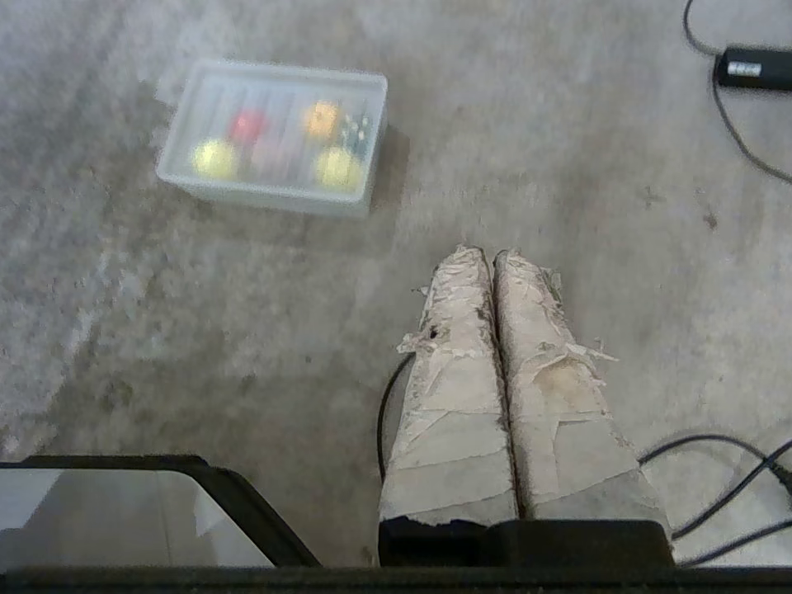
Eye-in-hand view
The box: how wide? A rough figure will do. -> ~188 mm
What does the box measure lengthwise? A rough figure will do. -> ~276 mm
